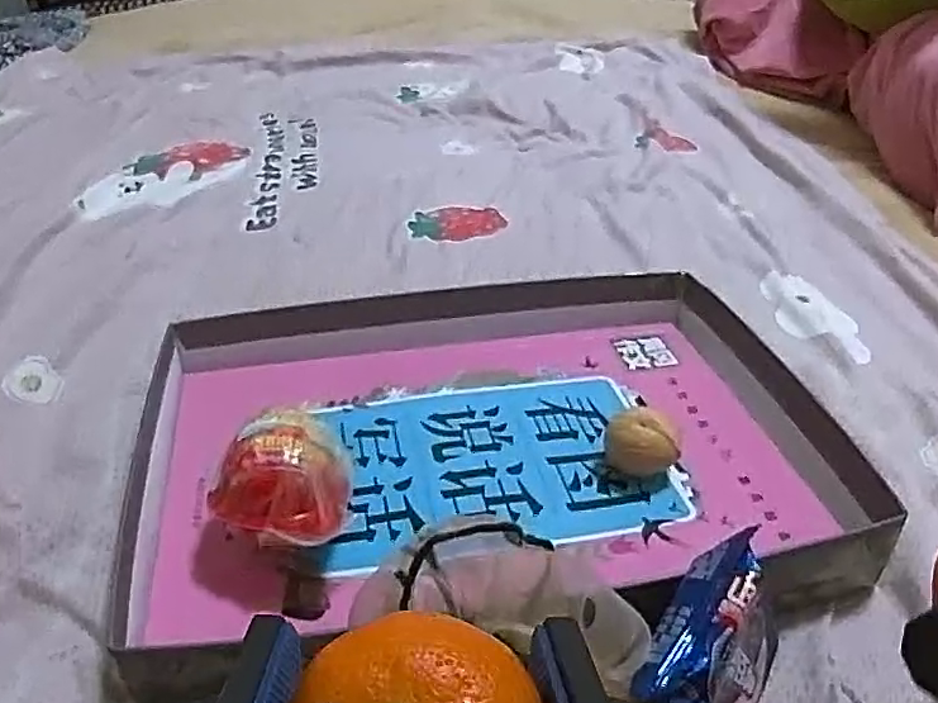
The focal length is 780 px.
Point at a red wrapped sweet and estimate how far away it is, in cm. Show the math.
Position in the image: (274, 483)
Opposite edges: (225, 452), (349, 504)
Size in pixels = √((349 - 225)² + (504 - 452)²) = 134 px
Real size ≈ 5.0 cm
Distance = focal length · real size / size in pixels = 780 · 5.0 / 134 = 29.1 cm
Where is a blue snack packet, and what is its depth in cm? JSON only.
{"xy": [714, 632], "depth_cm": 22.0}
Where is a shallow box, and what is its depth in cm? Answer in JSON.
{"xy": [772, 408], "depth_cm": 36.3}
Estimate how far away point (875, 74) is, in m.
0.694
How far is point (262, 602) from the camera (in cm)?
28.9
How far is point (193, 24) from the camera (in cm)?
127.4
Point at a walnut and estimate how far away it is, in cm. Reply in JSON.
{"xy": [644, 438], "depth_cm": 32.4}
